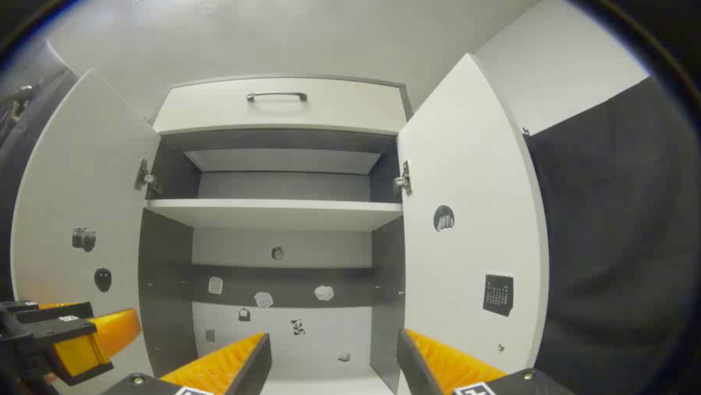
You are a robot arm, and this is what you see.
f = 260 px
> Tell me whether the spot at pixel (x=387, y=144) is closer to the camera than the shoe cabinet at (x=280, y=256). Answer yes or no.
Yes
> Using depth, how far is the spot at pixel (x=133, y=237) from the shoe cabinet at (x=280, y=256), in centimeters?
37.7cm
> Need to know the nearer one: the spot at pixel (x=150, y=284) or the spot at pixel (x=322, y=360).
The spot at pixel (x=150, y=284)
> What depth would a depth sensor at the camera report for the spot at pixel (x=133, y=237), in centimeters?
29.2cm
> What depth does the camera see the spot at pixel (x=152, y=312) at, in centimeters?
31.6cm
